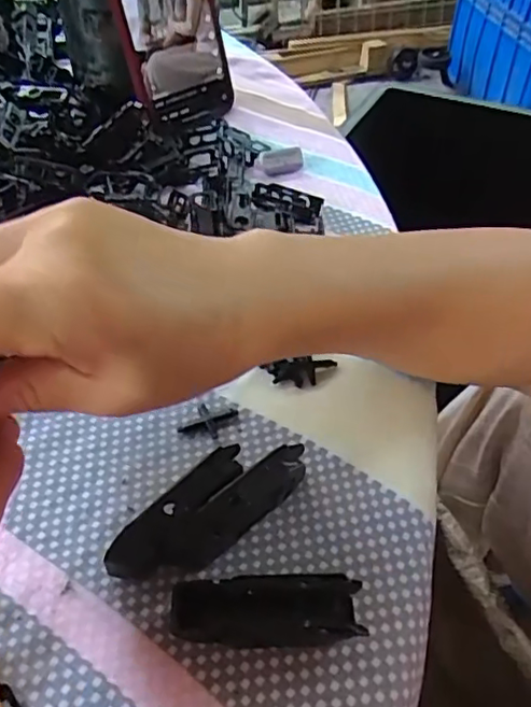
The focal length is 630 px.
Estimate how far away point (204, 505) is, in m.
0.234
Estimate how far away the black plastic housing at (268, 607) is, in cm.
22.4
